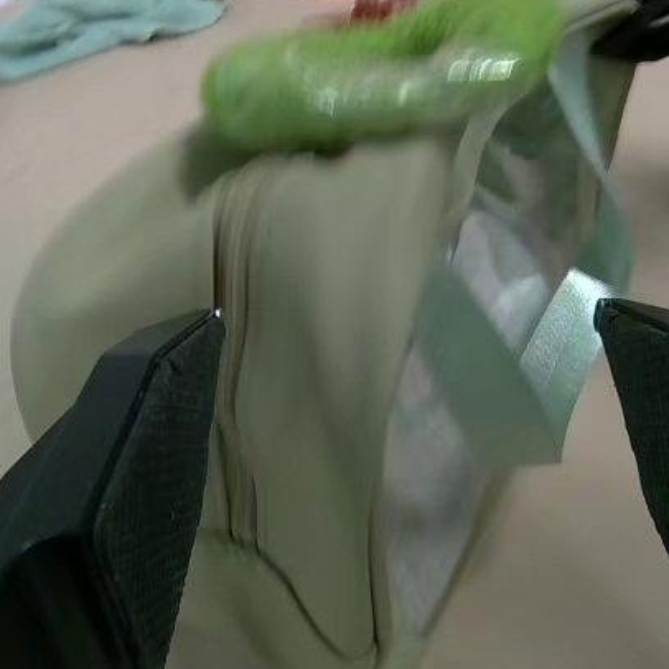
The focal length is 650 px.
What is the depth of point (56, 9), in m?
0.564
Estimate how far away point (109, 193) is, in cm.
13.9
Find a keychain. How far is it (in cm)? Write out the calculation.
Pixel: (378, 56)
Edges: (208, 123), (564, 18)
Size in pixels = sqrt((564 - 208)**2 + (123 - 18)**2) = 371 px
Actual size ~ 8.1 cm
Depth = focal length * actual size / size in pixels = 650 * 8.1 / 371 = 14.2 cm
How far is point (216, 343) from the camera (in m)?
0.104
